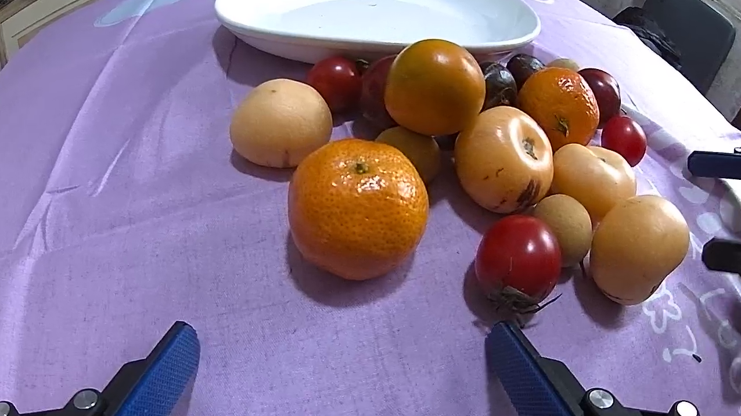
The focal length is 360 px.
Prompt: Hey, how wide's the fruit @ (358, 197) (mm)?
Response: 43 mm or so.

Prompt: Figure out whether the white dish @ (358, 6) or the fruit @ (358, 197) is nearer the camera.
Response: The fruit sits closer.

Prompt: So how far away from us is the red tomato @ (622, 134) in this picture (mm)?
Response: Roughly 152 mm.

